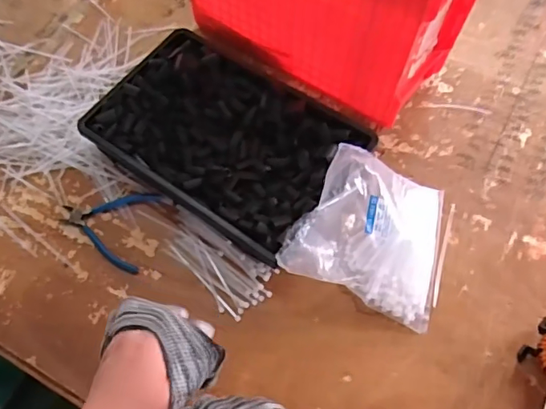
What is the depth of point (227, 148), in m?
0.716
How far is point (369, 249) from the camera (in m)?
0.625
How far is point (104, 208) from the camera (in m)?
0.731
